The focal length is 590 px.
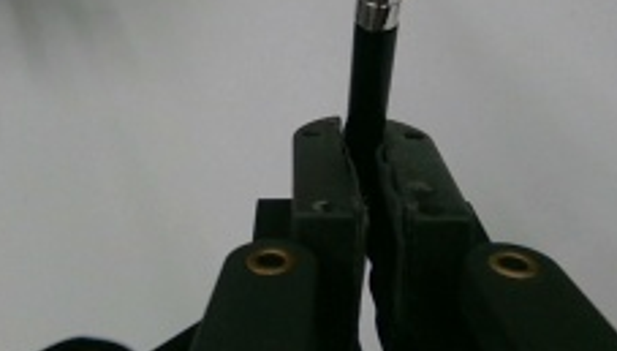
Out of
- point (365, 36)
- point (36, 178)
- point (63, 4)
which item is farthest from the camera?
point (63, 4)

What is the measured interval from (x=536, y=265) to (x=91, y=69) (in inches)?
10.58

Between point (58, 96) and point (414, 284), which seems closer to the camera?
point (414, 284)

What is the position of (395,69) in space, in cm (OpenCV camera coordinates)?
(3.9, -4.8, 26.4)

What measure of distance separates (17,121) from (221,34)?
0.355ft

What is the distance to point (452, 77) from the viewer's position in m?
0.26

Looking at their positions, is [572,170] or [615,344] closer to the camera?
[615,344]

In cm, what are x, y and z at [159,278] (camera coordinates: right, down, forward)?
(-5.8, 3.9, 23.2)

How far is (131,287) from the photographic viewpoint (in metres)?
0.23

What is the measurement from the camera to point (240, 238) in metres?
0.23

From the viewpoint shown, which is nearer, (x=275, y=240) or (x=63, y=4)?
(x=275, y=240)

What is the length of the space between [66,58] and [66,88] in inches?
0.81

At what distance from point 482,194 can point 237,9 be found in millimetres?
156

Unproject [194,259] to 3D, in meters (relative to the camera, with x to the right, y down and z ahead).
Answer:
(-0.045, 0.032, 0.233)

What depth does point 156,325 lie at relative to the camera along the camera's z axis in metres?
0.22

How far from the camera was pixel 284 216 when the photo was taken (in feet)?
0.31

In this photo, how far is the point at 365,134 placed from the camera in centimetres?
10.5

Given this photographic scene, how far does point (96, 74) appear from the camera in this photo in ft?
0.95

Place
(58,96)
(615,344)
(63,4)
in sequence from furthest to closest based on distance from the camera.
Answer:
1. (63,4)
2. (58,96)
3. (615,344)

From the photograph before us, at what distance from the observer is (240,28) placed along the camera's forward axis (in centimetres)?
29.2

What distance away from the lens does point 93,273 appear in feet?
0.78

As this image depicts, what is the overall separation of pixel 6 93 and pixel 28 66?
0.73 inches
